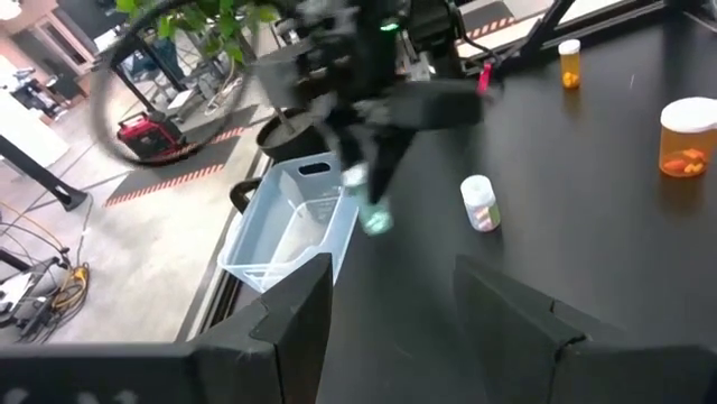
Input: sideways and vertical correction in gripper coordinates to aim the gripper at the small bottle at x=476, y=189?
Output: To line the gripper up with the small bottle at x=476, y=189 in its own frame, it should move 11.4cm to the right and 6.3cm down.
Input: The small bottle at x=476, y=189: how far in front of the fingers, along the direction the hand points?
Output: 28.1cm in the pointing direction.
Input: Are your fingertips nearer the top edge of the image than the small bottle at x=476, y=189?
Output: No.
